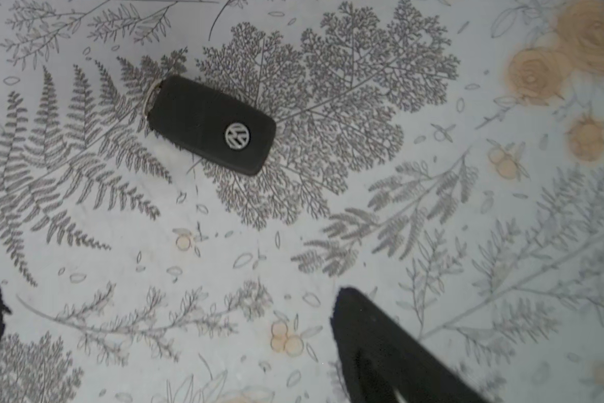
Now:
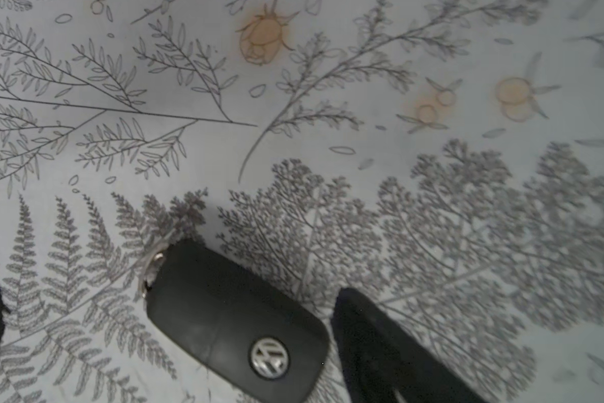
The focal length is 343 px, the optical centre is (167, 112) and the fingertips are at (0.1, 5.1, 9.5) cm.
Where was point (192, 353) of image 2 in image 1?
[183, 145]
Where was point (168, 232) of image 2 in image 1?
[160, 79]
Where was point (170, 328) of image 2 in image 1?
[168, 130]
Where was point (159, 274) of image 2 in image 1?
[155, 99]
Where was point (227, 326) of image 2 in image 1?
[207, 118]
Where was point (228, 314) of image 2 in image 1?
[207, 109]
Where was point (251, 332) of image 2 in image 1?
[224, 120]
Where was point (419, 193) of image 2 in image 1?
[326, 37]
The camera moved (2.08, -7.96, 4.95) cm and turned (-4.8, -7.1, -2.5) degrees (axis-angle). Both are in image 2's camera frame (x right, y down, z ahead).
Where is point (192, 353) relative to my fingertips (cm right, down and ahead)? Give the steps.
In image 1: (183, 145)
Lens distortion: small
With the camera's turn undone = (183, 145) rotated by (4.8, 7.1, 2.5) degrees = (225, 118)
Disparity in y = 118 - 353 = -235 px
Pixels from centre = 118 - 112 = 6 px
Depth = (focal length · move down - pixels from centre · move ahead) / disparity = (343 · (-7.96) - 6 · 4.95) / (-235) = (-2730.28 - 29.7) / (-235) = -2759.98 / (-235) = 11.7 cm
Right of the camera ≈ 0.9 cm
Down from the camera ≈ 7.7 cm
Offset = (right, down, depth) - fingertips = (0.9, 7.7, 11.7) - (0.1, 5.1, 9.5) = (0.8, 2.6, 2.2) cm
Between the fingers? no
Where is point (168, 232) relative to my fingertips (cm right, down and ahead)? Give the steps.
In image 1: (160, 79)
Lens distortion: small
With the camera's turn undone = (160, 79) rotated by (4.8, 7.1, 2.5) degrees = (205, 50)
Disparity in y = 50 - 232 = -182 px
Pixels from centre = 50 - 112 = -62 px
Depth = (focal length · move down - pixels from centre · move ahead) / disparity = (343 · (-7.96) - (-62) · 4.95) / (-182) = (-2730.28 - (-306.9)) / (-182) = -2423.38 / (-182) = 13.3 cm
Right of the camera ≈ 0.1 cm
Down from the camera ≈ 4.3 cm
Offset = (right, down, depth) - fingertips = (0.1, 4.3, 13.3) - (0.1, 5.1, 9.5) = (0.0, -0.8, 3.8) cm
Between the fingers? no
